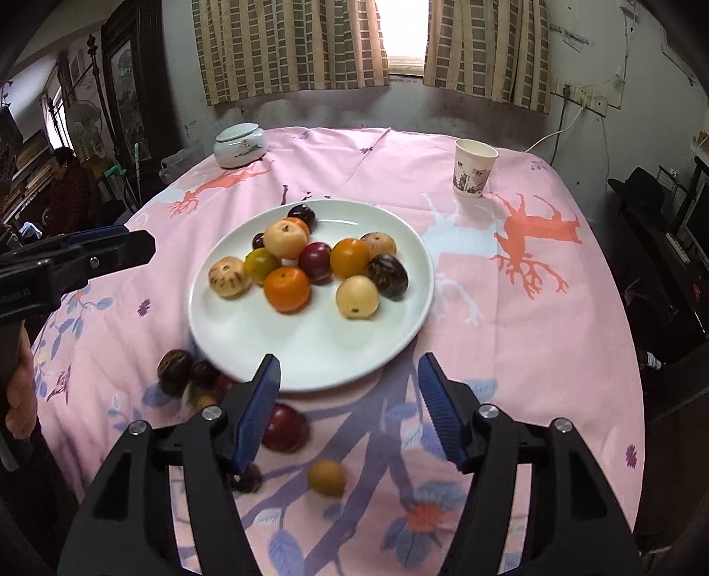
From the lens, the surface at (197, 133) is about 1254 mm away.
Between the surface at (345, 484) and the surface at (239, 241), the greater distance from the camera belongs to the surface at (239, 241).
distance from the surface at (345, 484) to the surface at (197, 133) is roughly 1798 mm
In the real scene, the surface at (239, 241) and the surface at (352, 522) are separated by 324 mm, point to point.
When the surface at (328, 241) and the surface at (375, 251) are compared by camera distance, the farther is the surface at (328, 241).
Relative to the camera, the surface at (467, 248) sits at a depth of 311 mm.
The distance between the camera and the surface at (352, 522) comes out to 144 mm.
